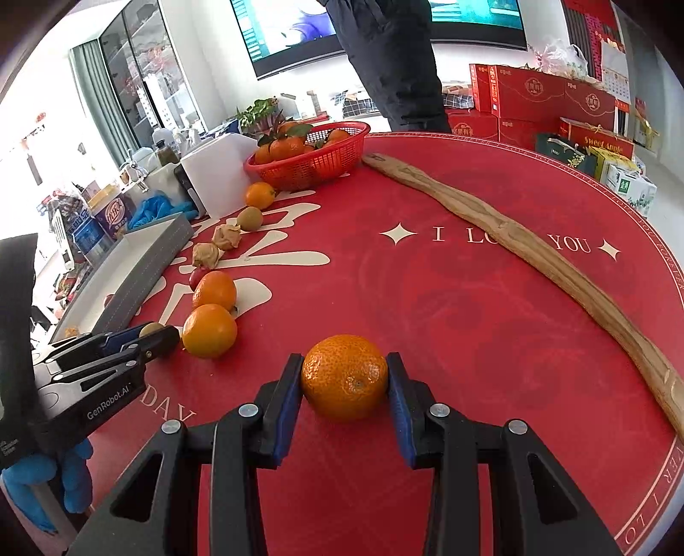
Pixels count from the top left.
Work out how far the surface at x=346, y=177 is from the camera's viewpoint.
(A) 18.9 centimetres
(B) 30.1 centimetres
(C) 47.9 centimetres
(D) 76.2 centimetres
B
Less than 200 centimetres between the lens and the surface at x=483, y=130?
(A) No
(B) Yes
B
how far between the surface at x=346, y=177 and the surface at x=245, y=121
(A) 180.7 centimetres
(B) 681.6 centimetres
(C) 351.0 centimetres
A
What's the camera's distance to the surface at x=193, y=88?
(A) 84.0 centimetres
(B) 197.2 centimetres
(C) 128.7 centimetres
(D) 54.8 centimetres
C
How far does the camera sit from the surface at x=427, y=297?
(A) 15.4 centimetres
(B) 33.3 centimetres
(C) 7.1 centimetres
A
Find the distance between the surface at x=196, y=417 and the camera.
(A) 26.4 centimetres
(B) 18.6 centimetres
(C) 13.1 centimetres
C
